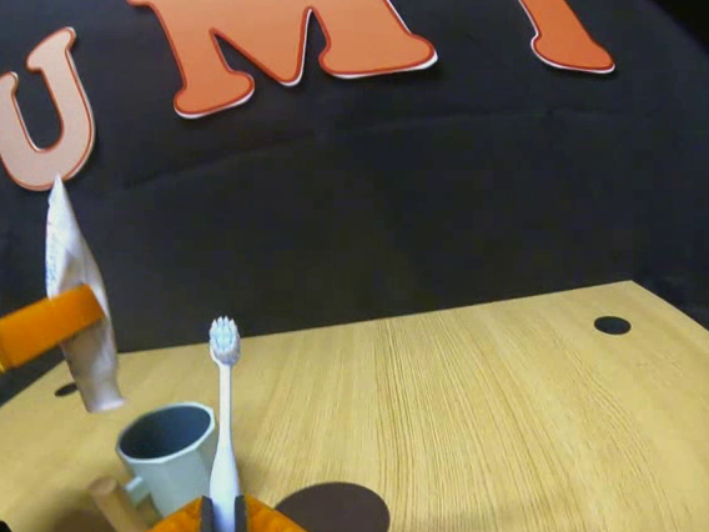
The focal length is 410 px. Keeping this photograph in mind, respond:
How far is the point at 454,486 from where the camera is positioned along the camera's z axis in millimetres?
238

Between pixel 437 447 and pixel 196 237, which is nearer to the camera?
pixel 437 447

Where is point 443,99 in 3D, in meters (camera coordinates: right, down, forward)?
(0.131, -0.239, 0.467)

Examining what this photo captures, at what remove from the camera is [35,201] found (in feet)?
1.734

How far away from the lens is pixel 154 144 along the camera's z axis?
0.502 metres

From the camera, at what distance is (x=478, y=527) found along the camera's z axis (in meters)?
0.196

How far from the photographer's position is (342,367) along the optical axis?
0.445 m

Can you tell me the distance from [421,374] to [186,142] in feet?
1.460

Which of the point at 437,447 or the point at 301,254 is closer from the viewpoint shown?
the point at 437,447

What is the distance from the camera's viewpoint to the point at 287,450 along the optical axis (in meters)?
0.304

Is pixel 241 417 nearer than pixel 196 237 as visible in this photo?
Yes

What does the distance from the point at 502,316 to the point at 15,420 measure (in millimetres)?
722

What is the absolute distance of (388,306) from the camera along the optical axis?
57.0 cm

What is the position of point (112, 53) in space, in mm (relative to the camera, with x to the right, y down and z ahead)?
(-312, -391, 451)

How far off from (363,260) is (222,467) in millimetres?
438

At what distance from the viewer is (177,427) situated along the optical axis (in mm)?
240

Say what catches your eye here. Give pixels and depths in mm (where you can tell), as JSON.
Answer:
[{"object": "cup", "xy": [167, 455]}, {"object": "counter", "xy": [538, 470], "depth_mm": 236}, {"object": "toothbrush", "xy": [225, 420]}, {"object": "coaster", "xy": [336, 517], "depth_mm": 220}]

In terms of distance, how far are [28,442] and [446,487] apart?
19.30 inches
